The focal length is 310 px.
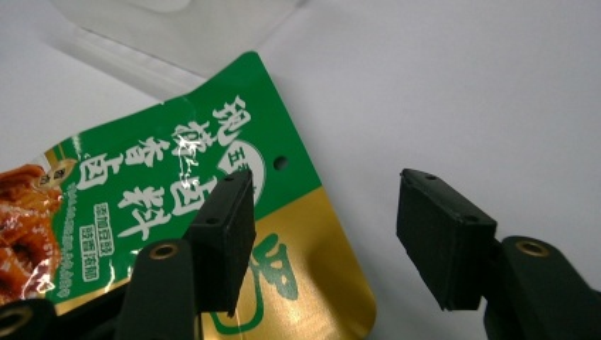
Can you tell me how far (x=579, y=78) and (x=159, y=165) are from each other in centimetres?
22.9

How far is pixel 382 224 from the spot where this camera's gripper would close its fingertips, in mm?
44

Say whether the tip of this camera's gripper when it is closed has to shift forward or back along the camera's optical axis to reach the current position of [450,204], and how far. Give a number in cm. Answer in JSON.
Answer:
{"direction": "back", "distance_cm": 3.8}

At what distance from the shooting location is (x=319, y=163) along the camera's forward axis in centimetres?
16.5

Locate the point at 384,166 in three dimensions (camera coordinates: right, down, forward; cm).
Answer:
(4.3, -0.2, 15.7)

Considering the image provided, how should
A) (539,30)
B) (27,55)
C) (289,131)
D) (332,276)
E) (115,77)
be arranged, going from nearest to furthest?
(332,276), (289,131), (539,30), (115,77), (27,55)

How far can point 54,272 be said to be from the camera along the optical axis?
5.61 inches

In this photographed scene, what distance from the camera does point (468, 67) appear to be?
0.593 feet

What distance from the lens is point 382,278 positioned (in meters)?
0.126

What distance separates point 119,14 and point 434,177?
0.231 m

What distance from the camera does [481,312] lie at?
111mm

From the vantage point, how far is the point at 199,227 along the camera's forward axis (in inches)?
2.71

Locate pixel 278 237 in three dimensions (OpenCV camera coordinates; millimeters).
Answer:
(-9, 29, 130)

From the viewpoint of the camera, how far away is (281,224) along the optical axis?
133 millimetres

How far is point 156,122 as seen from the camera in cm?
18.4

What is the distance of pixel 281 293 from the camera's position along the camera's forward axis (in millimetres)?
120

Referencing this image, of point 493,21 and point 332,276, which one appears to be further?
point 493,21

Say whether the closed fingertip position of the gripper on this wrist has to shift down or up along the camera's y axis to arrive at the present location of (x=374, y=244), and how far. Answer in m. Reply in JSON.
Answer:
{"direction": "down", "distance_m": 0.026}

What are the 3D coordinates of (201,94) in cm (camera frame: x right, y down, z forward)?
(-6.0, -4.6, 18.9)

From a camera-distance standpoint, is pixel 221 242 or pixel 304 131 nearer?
pixel 221 242

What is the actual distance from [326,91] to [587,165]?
13.3cm

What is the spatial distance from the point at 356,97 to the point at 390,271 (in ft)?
0.339

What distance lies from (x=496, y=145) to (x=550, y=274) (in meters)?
0.112

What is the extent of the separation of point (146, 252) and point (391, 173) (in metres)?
0.120

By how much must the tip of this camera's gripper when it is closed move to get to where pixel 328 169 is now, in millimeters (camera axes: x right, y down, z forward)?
(6, -7, 50)

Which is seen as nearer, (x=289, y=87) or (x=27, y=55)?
(x=289, y=87)

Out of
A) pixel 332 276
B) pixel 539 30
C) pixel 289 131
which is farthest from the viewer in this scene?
pixel 539 30
